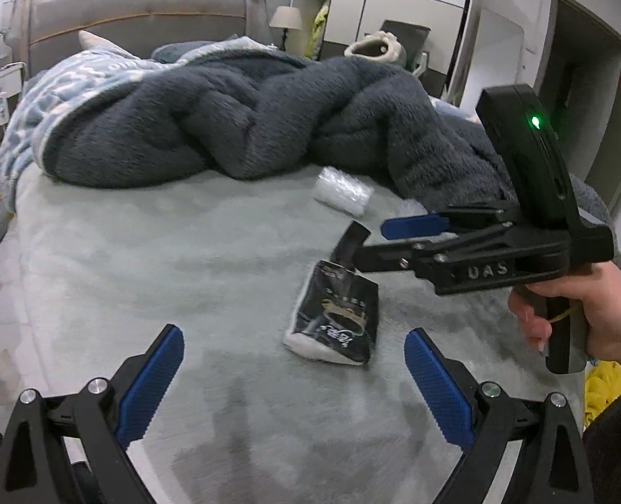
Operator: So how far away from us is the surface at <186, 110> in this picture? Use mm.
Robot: approx. 254 mm
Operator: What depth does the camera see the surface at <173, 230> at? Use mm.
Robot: approx. 238 mm
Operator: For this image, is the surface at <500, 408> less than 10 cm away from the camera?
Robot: yes
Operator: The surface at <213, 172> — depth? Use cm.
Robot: approx. 32.8 cm
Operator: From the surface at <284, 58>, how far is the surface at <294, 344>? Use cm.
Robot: approx. 48.4 cm
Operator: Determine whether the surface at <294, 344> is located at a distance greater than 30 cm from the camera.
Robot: no
